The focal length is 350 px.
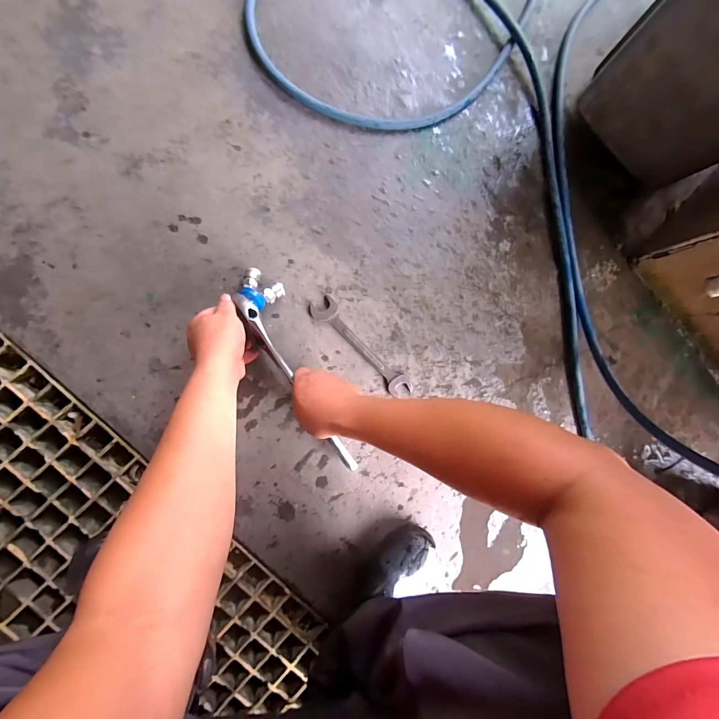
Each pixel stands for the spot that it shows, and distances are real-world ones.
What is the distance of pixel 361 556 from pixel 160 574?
1.183 ft

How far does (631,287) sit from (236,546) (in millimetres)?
779

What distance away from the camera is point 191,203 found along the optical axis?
520 mm

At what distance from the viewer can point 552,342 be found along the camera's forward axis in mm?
609

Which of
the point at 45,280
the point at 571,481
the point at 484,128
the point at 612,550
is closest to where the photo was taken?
the point at 612,550

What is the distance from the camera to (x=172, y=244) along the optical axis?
0.516 meters

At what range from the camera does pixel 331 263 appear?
0.550 meters

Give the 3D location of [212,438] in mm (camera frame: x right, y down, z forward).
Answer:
(-144, 77, 347)

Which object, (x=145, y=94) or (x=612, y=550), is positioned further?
(x=145, y=94)

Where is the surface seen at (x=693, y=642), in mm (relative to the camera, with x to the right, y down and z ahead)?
(141, 119, 150)

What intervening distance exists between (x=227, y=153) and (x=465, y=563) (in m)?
0.751

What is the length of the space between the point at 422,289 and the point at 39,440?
1.971ft

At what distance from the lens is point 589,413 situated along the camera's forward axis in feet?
2.013

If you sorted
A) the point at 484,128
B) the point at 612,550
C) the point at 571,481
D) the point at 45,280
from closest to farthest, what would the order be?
1. the point at 612,550
2. the point at 571,481
3. the point at 45,280
4. the point at 484,128

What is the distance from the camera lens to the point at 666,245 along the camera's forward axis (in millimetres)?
560

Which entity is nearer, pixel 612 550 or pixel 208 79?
pixel 612 550

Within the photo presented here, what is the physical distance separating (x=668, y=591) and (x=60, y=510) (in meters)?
0.659

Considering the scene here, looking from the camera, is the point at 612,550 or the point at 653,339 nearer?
the point at 612,550

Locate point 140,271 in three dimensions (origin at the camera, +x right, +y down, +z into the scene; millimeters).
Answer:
(-312, -126, 507)

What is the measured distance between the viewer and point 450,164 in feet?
1.907

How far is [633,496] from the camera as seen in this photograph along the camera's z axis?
0.712ft

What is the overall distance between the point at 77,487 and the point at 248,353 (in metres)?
0.305

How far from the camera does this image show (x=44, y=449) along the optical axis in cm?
49.9
